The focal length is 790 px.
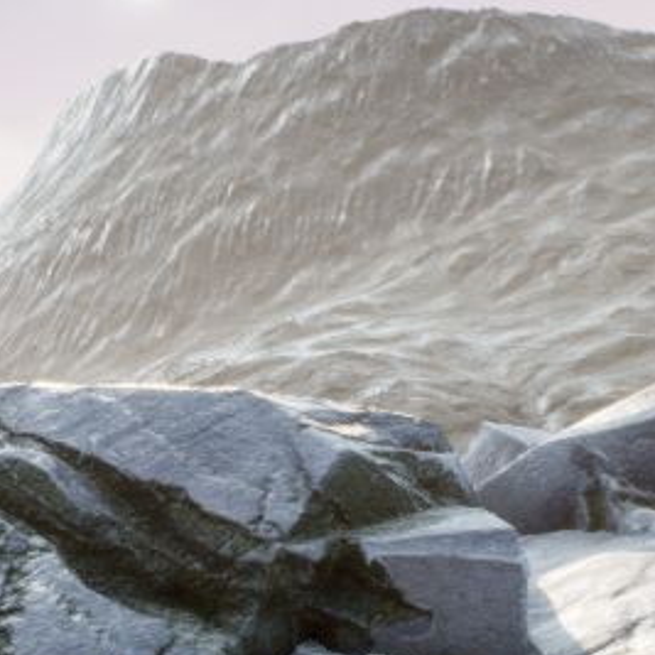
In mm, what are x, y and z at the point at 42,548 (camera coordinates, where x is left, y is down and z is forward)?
(4440, 3424, 11438)

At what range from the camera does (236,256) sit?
81573 millimetres

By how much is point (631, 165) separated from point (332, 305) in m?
28.9

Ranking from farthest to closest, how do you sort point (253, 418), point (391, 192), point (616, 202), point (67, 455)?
point (391, 192) → point (616, 202) → point (253, 418) → point (67, 455)

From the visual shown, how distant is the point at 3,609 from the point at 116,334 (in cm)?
6937

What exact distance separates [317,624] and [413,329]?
41621 millimetres

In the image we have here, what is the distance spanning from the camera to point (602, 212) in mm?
69484

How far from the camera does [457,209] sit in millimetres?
78750

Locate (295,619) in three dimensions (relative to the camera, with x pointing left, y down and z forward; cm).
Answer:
(45, 453, 1182)

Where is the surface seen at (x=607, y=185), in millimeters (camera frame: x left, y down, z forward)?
(-21329, -10362, 73065)

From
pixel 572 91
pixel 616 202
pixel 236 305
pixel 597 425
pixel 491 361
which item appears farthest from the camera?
pixel 572 91

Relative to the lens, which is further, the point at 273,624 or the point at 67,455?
the point at 67,455

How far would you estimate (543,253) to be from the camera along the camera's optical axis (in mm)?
61850

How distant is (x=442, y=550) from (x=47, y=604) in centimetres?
601

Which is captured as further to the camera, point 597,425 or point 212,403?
point 597,425

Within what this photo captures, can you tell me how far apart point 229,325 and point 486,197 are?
2535 cm

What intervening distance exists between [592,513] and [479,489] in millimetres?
2457

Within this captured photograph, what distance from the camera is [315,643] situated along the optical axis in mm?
12157

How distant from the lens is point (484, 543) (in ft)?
40.5

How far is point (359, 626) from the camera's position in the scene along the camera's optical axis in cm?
1185

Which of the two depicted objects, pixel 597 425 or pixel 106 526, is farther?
pixel 597 425

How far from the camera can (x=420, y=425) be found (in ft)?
56.9

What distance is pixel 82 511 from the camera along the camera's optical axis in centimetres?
1260
